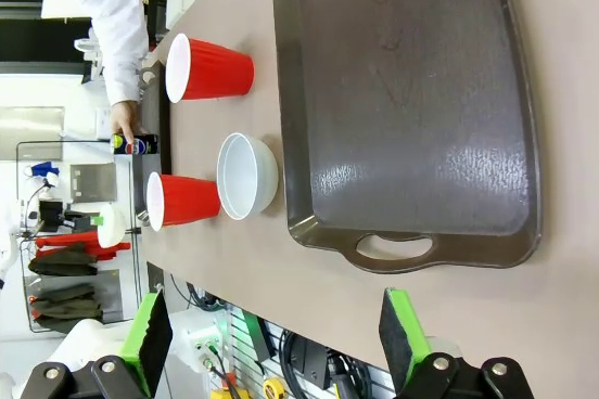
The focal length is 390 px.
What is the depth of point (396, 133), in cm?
33.7
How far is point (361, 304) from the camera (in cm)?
38.5
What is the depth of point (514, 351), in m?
0.239
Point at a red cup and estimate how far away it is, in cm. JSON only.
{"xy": [202, 69], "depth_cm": 49.6}
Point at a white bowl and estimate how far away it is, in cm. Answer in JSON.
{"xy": [236, 176], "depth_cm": 55.8}
